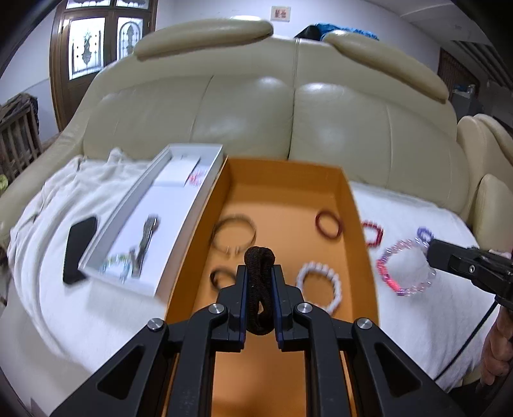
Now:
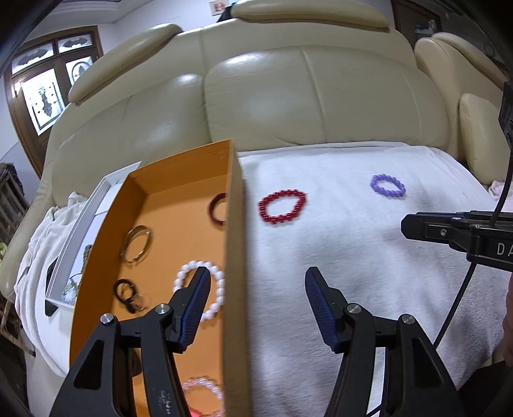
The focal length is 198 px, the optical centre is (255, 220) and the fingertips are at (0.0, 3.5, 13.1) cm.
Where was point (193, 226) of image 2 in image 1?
[300, 232]
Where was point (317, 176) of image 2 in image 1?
[384, 217]
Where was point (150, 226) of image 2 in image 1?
[253, 220]
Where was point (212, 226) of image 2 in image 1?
[319, 237]
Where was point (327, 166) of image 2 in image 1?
[388, 210]
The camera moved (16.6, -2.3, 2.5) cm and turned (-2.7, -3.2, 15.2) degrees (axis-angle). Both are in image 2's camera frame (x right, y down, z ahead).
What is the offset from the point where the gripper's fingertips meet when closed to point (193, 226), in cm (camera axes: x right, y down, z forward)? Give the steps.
Match in image 1: (300, 232)
Lens distortion: small
With the camera's turn undone = (300, 232) rotated by (2.7, 3.2, -15.2) degrees = (312, 209)
Disparity in x = 312 - 193 = 119 px
Pixels from centre = 312 - 255 = 57 px
Depth = (focal length * move right - pixels from centre * move ahead) / disparity = (198 * 16.6 - 57 * 2.5) / 119 = (3286.8 - 142.5) / 119 = 3144.3 / 119 = 26.4 cm
Right of the camera ~ -8.6 cm
Down from the camera ~ 0.8 cm
From the fingertips = (right, down, depth) - fingertips = (-8.6, 0.8, 26.4) - (0.0, 3.5, 13.1) = (-8.6, -2.7, 13.3) cm
Would closing now pinch that exact spot? no
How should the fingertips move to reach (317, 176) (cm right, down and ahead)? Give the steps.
Match in image 1: (384, 217)
Lens distortion: too large to triangulate
Estimated depth ~ 29.5 cm
Right of the camera ~ 9.8 cm
Down from the camera ~ -7.0 cm
From the fingertips = (right, down, depth) - fingertips = (9.8, -7.0, 29.5) - (0.0, 3.5, 13.1) = (9.8, -10.5, 16.4) cm
Would closing now pinch that exact spot? no
